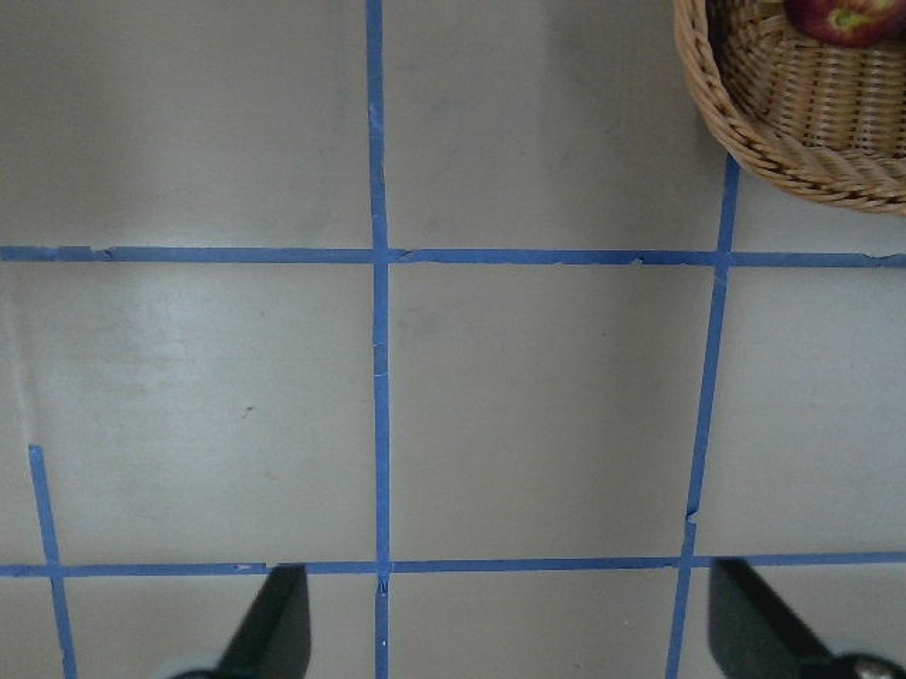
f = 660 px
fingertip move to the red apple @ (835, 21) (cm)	20.6 to the right; 21.6 up; 24.3 forward
